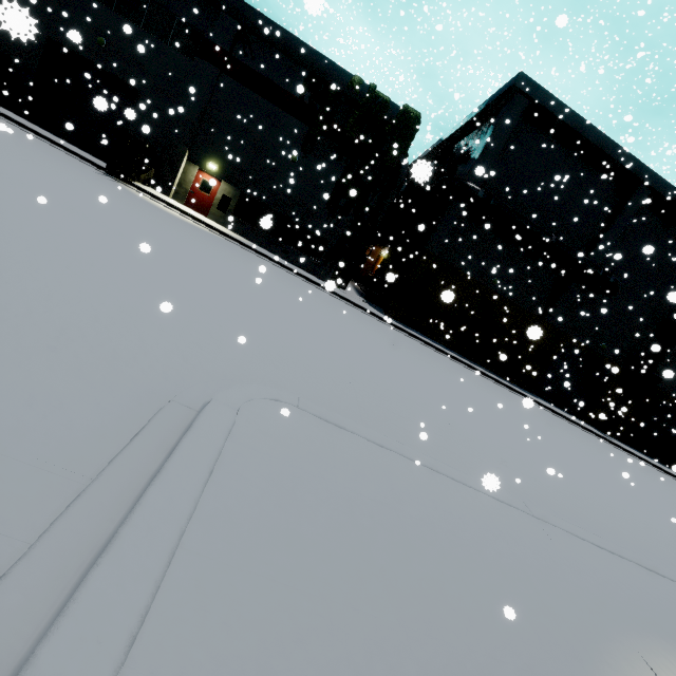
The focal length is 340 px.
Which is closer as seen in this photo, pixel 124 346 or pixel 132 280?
pixel 124 346

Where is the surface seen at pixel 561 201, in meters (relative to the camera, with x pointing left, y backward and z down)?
(-14.49, -21.92, -8.87)

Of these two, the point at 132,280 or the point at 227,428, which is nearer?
the point at 227,428

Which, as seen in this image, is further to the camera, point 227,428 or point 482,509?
point 482,509

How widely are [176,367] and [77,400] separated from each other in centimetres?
144

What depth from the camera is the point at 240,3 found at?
17.8 m

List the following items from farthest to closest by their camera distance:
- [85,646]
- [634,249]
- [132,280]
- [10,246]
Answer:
[634,249] → [132,280] → [10,246] → [85,646]

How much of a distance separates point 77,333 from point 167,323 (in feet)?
5.01

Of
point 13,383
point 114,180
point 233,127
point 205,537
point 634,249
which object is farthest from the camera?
point 634,249

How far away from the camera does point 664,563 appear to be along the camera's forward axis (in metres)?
7.54

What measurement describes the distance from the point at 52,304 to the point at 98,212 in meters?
7.13

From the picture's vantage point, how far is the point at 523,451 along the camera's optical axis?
10.0m

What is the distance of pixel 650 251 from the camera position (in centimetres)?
633

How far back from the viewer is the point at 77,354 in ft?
12.6

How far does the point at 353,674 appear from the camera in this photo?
81.0 inches

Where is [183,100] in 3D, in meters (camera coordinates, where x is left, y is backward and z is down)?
(8.70, -19.00, -13.33)

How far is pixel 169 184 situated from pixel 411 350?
15.9 meters

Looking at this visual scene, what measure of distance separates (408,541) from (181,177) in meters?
22.6

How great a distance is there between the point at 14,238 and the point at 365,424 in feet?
22.2

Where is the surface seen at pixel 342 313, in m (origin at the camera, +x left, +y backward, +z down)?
(-0.23, -16.11, -1.18)

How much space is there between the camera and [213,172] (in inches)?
790

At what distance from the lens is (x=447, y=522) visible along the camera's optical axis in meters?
4.07

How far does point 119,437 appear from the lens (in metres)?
3.09
